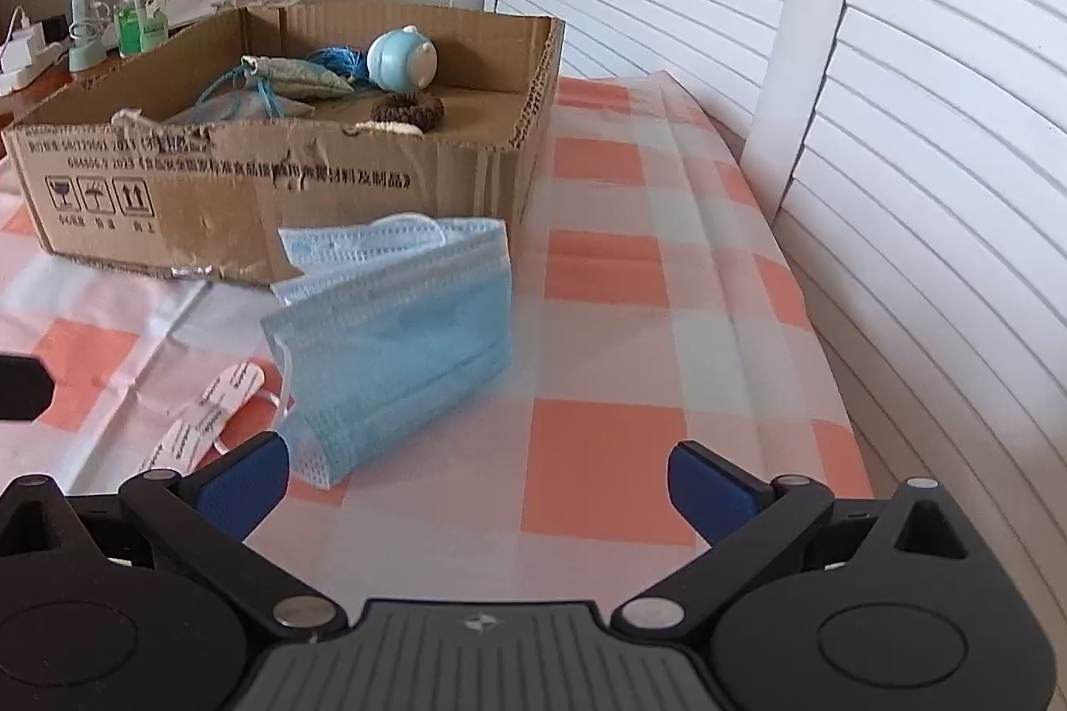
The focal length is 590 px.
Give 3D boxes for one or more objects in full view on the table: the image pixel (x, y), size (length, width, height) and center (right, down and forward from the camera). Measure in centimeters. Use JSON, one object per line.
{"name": "blue face mask", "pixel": [388, 326], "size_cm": [8.1, 7.8, 5.2], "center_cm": [-4.5, -0.6, 19.0]}

